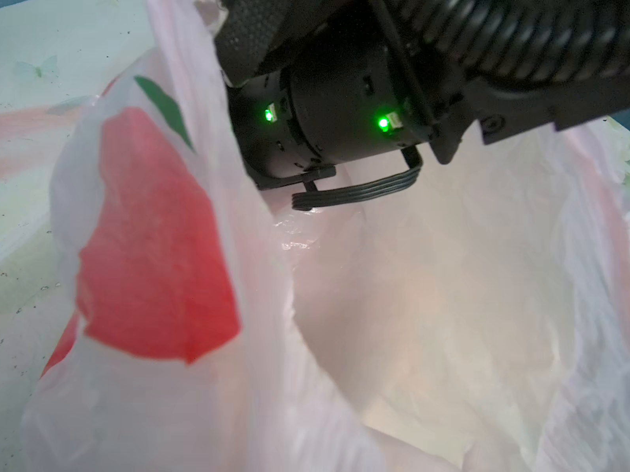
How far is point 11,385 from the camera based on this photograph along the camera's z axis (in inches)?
7.17

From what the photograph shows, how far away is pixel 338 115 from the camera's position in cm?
10.9

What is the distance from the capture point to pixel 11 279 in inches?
8.30

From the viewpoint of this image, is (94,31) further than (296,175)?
Yes

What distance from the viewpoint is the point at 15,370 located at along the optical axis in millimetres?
186

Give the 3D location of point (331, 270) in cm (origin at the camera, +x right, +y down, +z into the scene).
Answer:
(1.5, 3.1, 24.3)

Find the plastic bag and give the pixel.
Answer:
[455,306]

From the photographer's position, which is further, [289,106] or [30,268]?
[30,268]

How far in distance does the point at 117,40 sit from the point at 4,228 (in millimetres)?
244

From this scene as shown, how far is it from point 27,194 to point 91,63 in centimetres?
16.6

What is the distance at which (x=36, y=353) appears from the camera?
0.632 ft

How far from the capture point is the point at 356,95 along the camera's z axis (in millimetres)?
102

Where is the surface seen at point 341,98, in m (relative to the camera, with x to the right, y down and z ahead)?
(0.010, -0.049, 0.105)

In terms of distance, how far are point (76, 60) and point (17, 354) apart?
299 millimetres

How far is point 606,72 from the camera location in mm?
61

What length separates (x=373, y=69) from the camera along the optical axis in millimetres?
95

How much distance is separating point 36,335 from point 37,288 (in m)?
0.036

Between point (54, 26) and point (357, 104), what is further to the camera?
point (54, 26)
